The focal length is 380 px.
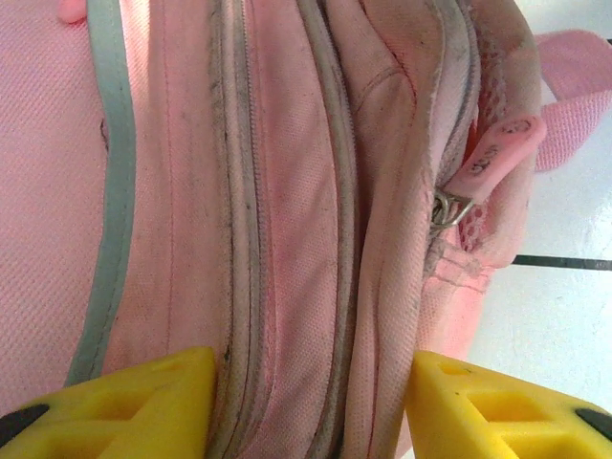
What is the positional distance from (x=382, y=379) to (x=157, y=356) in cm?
6.0

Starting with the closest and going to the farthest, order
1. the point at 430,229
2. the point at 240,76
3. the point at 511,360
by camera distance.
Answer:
the point at 430,229 < the point at 240,76 < the point at 511,360

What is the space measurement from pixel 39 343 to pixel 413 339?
0.103 m

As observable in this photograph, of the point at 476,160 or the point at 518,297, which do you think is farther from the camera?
the point at 518,297

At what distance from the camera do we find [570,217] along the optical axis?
0.143m

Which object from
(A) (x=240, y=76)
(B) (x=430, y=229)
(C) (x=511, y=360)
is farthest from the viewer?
(C) (x=511, y=360)

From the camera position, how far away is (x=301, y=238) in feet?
0.347

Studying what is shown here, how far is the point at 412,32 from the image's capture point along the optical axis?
100mm

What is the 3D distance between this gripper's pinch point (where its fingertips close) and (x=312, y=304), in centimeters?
1.6

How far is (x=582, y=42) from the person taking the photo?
149 millimetres

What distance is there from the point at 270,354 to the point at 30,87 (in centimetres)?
13.2

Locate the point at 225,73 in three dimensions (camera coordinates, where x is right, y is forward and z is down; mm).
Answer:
(-23, 111, -47)

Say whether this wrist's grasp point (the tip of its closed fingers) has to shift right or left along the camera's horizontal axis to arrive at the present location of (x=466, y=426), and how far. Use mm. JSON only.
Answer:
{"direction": "right", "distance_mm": 25}

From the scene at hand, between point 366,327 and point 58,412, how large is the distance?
0.199ft

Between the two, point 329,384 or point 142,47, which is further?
point 142,47

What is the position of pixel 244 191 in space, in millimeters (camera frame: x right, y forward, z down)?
(-16, 102, -11)

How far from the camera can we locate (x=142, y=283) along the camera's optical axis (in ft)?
0.354

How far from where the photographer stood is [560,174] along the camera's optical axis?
14.9cm

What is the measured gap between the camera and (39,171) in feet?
0.415

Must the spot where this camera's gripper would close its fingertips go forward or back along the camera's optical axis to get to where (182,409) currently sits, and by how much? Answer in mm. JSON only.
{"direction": "back", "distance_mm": 24}

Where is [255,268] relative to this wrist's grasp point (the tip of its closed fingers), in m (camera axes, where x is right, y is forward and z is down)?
(-0.014, 0.005, -0.025)

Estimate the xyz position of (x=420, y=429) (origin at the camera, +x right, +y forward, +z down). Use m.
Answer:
(0.026, 0.084, 0.044)

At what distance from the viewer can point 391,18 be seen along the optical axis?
0.352 ft

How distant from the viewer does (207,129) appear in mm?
111

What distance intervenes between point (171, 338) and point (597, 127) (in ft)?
0.578

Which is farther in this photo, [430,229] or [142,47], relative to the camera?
[142,47]
